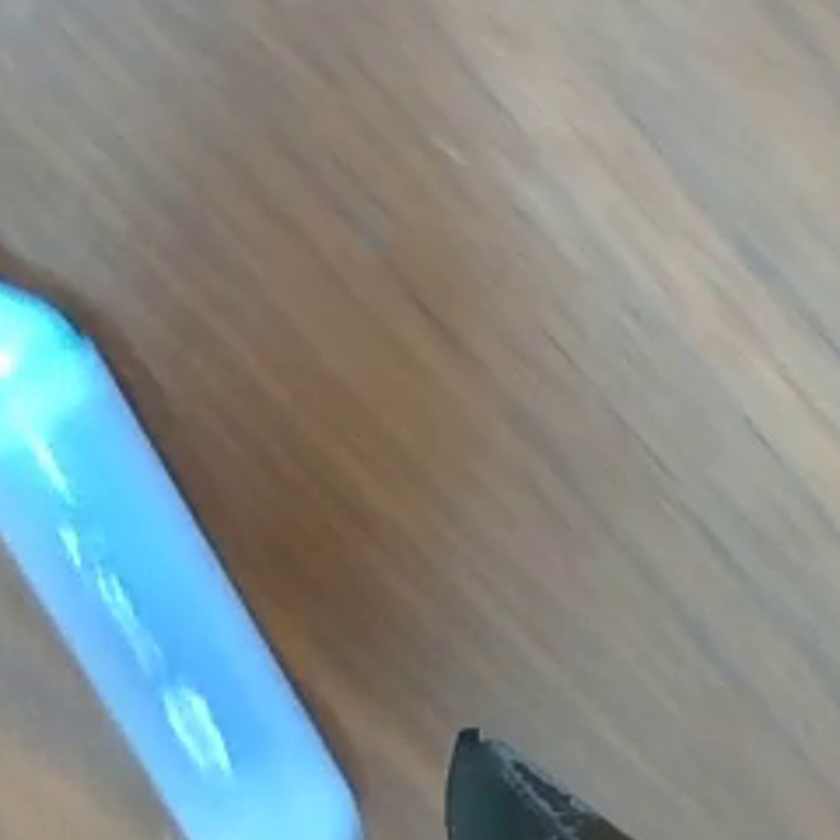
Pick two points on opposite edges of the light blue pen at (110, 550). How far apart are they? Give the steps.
Actual size ≈ 2.3 cm
Edge pixels: (36, 593), (188, 506)
Size in the image = √((188 - 36)² + (593 - 506)²) = 175 px
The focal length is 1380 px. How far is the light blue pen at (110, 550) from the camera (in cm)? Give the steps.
Distance = focal length · actual size / size in the image = 1380 · 2.3 / 175 = 18.1 cm
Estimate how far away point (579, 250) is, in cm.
17.0
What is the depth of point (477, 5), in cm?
16.1
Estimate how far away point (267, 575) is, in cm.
18.9
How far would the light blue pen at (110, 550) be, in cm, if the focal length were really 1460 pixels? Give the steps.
Distance = focal length · actual size / size in the image = 1460 · 2.3 / 175 = 19.2 cm
